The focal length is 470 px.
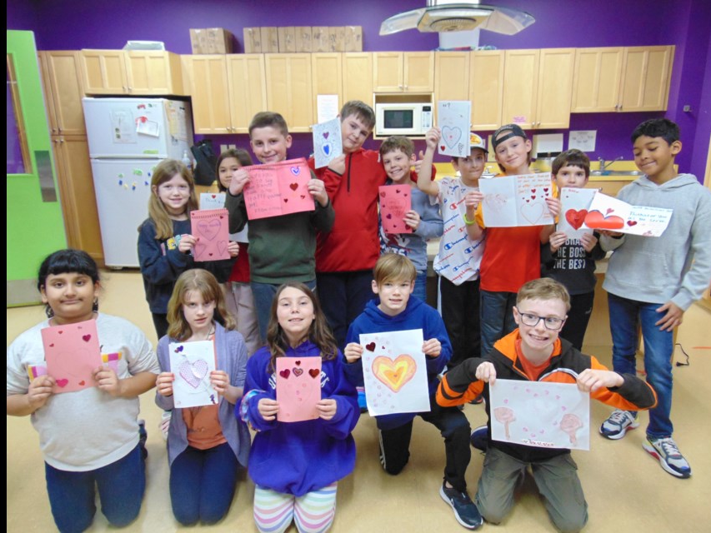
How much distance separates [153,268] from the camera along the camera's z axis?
212cm

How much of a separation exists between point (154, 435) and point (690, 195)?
104 inches

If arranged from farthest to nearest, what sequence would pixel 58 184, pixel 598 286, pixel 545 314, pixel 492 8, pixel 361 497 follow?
pixel 58 184, pixel 598 286, pixel 492 8, pixel 361 497, pixel 545 314

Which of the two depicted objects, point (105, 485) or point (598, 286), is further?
point (598, 286)

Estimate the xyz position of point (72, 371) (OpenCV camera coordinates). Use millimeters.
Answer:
(-946, 349, 1568)

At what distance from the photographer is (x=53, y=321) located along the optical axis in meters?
1.66

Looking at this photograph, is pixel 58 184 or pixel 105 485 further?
pixel 58 184

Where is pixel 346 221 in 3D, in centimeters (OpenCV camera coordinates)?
(-4, -21, 222)

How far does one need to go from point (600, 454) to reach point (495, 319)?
76cm

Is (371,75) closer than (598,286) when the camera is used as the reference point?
No

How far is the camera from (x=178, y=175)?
2.21 m

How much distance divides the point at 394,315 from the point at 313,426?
0.53 meters

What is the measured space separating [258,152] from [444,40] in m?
3.64

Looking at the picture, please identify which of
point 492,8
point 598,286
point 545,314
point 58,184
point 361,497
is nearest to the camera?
point 545,314

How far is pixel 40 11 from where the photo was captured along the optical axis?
5169 millimetres

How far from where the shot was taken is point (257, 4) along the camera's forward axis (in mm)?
5070

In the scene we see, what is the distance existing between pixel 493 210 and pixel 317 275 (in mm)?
911

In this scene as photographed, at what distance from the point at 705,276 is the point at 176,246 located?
7.41 ft

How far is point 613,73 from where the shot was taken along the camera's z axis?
4.78 metres

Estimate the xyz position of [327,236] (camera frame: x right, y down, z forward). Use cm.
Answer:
(-13, -14, 226)

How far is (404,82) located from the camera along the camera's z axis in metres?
4.91

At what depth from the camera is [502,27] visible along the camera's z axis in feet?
8.34

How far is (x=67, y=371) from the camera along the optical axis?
5.13ft
